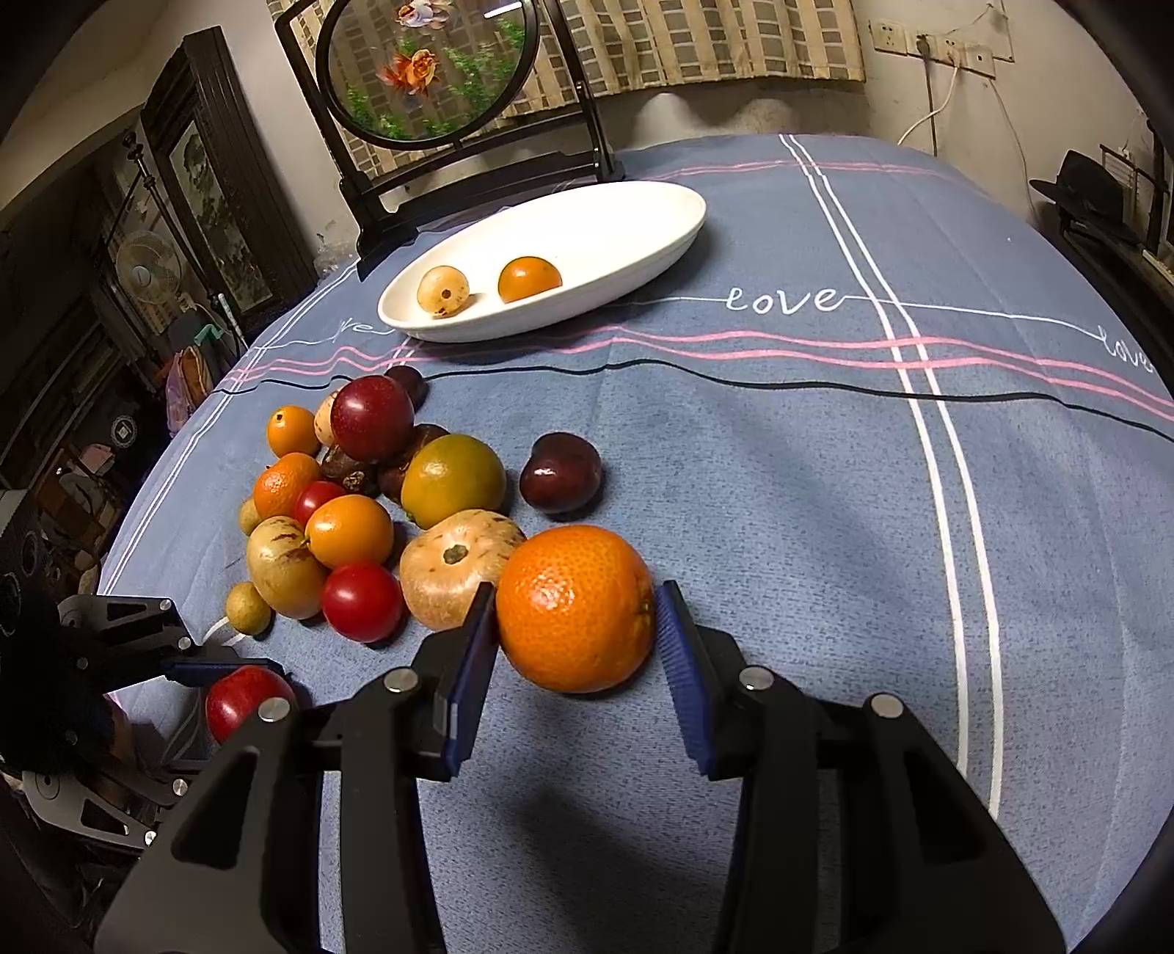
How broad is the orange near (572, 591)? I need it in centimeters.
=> 4.0 centimeters
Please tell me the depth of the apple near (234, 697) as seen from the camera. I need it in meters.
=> 0.115 meters
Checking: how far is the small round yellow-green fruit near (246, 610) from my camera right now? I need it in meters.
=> 0.167 meters
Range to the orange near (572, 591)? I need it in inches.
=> 4.0 inches
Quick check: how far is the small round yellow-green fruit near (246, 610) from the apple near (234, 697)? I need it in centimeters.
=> 6.3 centimeters
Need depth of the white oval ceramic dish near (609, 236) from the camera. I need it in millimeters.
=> 326 millimeters
